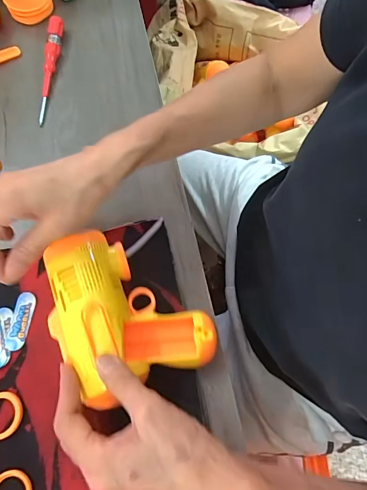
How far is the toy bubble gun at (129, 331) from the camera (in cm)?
30.3
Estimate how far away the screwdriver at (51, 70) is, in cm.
44.3
